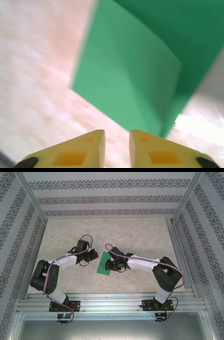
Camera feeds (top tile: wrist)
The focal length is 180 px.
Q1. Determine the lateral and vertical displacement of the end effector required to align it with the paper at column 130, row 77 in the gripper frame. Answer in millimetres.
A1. Right: 10 millimeters / up: 7 millimeters.

